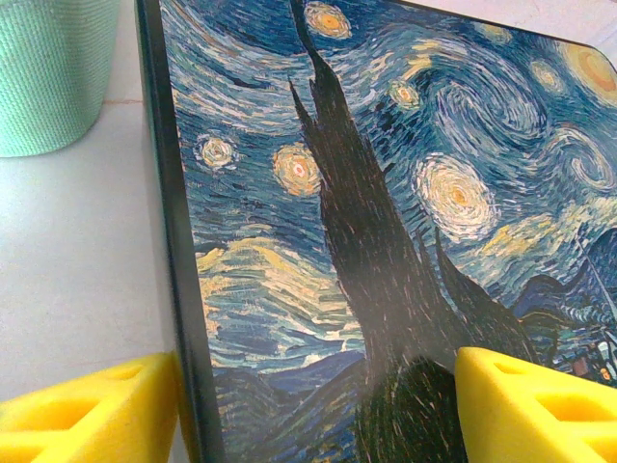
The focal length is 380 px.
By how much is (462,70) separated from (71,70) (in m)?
0.14

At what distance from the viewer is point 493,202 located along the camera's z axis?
0.12 m

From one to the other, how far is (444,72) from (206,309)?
0.12 m

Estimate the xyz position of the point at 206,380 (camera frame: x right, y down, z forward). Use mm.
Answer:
(-20, 29, 73)

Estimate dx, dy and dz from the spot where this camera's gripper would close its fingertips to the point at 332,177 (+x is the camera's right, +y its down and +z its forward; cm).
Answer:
(0.5, -4.9, 0.9)

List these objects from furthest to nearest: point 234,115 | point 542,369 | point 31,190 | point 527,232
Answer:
point 31,190 > point 527,232 > point 234,115 > point 542,369

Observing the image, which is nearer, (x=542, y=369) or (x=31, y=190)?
(x=542, y=369)

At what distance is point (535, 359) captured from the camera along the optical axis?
0.342 ft

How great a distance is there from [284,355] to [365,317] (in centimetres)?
2.2

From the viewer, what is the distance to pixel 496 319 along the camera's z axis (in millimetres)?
104

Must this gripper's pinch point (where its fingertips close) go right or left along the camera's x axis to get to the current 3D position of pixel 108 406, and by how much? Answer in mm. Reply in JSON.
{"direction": "left", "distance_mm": 37}

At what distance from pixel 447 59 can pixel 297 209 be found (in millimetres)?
97

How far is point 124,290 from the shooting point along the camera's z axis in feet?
0.49

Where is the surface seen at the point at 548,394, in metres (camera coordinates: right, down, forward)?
(0.045, 0.031, 0.070)

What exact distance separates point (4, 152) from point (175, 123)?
103mm

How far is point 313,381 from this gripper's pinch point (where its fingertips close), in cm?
1.4

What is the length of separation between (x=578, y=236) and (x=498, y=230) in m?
0.04

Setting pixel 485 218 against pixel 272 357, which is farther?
pixel 485 218

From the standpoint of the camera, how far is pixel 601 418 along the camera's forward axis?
65 millimetres

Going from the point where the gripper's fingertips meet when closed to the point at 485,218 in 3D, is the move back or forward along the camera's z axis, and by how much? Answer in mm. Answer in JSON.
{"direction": "forward", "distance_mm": 24}

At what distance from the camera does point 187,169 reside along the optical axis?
0.09 m

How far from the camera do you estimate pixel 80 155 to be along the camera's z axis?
0.16 meters

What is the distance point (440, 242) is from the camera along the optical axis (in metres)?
0.11

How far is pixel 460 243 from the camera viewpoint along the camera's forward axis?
4.33 inches

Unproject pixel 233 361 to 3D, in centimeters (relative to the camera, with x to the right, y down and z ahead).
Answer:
(-1.5, 2.6, 7.6)

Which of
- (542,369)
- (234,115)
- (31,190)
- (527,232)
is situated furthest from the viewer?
(31,190)
